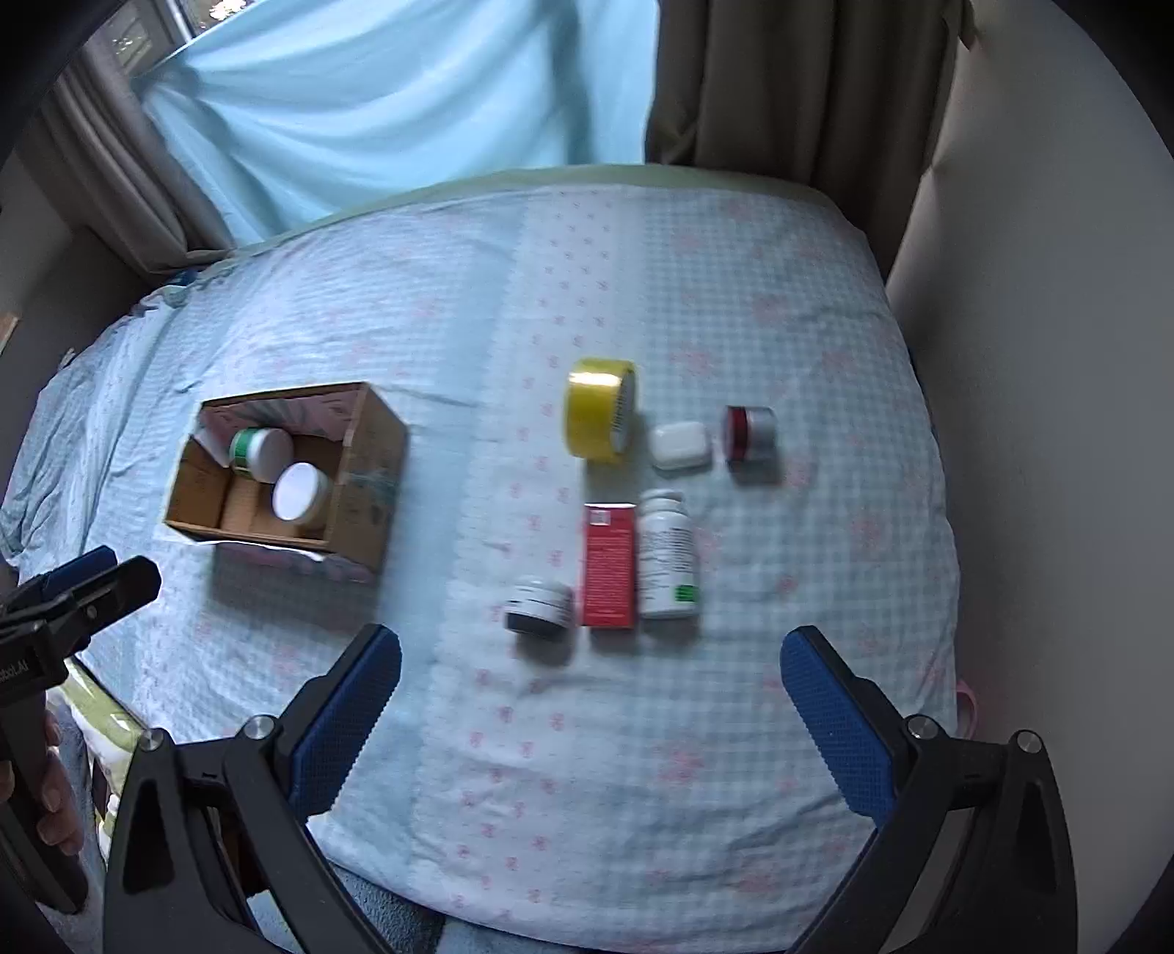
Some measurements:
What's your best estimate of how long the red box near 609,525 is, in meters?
Approximately 0.102 meters.
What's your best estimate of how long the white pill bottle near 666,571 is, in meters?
Approximately 0.108 meters.
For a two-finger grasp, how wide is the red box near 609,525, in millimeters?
Something like 40 millimeters.
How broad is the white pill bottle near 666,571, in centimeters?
Around 4.5 centimeters, I'd say.
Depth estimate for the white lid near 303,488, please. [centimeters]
The camera is 41.7 centimeters from the white lid near 303,488.
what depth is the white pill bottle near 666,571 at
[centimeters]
Somewhere near 34.5 centimeters.
